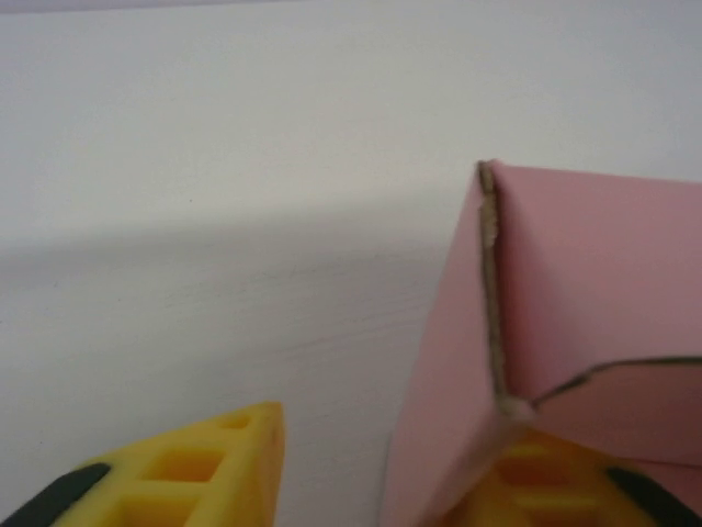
From the lens, the spot at pixel <259, 437> is about 77 mm away.
From the lens, the spot at pixel <124, 359> is about 148 mm away.
From the lens, the spot at pixel <44, 311> is about 159 mm away.
From the lens, the spot at pixel <171, 179> is about 207 mm away.
From the lens, the spot at pixel <341, 43> is about 302 mm away.
